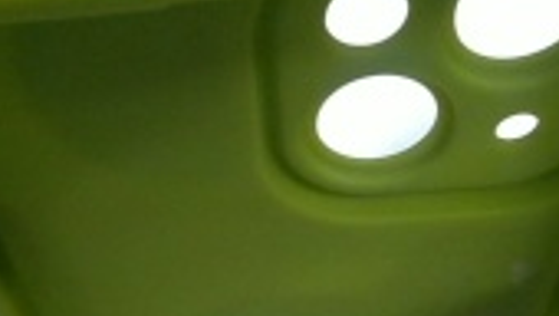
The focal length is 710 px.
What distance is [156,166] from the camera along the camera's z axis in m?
0.072

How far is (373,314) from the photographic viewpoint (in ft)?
0.298

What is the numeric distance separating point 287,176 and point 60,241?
2.6 centimetres

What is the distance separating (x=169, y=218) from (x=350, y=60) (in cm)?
2.6

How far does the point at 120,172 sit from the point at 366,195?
0.089 feet

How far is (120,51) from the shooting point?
63mm

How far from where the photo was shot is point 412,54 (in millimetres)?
69

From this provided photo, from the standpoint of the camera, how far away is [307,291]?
0.087 m

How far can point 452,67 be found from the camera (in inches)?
2.76

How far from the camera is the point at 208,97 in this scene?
6.7cm

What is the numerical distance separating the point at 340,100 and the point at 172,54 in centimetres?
24.2

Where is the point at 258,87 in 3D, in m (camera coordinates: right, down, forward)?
(-0.002, -0.007, 0.068)

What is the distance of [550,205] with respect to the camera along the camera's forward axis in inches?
3.21

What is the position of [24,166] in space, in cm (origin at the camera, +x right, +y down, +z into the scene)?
(-2.6, 0.1, 7.0)
